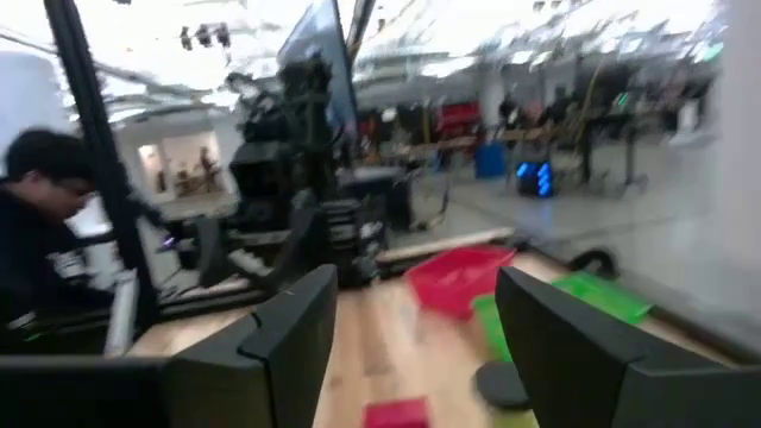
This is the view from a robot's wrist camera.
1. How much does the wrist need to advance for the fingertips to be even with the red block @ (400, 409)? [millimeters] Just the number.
184
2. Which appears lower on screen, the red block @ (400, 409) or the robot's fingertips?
the red block @ (400, 409)
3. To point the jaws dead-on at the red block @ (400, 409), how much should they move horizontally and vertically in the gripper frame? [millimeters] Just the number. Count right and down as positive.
[7, 248]
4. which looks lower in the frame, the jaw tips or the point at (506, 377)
the point at (506, 377)
